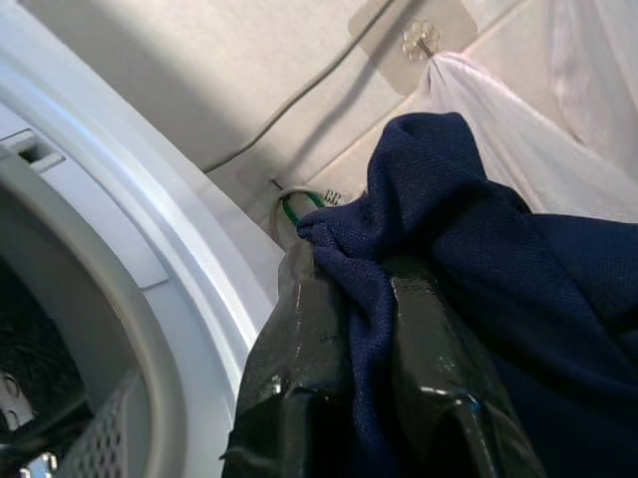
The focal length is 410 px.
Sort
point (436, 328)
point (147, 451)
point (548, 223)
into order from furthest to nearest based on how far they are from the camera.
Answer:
point (147, 451)
point (548, 223)
point (436, 328)

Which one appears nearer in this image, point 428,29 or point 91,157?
point 91,157

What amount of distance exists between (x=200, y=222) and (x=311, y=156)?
0.316 metres

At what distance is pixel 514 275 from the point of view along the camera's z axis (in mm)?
76

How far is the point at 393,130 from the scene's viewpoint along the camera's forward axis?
82 millimetres

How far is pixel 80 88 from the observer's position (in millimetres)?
228

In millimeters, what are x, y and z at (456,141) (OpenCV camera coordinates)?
(29, -20, 88)

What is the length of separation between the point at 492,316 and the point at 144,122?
0.754 feet

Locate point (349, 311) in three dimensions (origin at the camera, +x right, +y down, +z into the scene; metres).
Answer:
(0.005, 0.013, 0.071)

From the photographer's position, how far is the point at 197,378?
225 mm

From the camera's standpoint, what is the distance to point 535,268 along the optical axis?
7.4 cm

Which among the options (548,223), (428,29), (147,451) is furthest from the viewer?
(428,29)

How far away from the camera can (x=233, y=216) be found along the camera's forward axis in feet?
0.842

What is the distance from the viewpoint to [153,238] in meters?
0.227

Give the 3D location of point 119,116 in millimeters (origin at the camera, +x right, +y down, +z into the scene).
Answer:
(-116, -69, 234)

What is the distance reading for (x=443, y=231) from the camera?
8.2cm

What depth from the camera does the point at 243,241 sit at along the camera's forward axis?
0.808 ft

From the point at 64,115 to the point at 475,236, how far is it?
229mm

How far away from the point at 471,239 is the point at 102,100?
231 mm

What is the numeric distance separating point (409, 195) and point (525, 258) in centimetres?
2.4

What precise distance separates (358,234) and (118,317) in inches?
6.69

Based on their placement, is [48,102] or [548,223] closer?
[548,223]

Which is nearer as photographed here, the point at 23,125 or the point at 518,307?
the point at 518,307
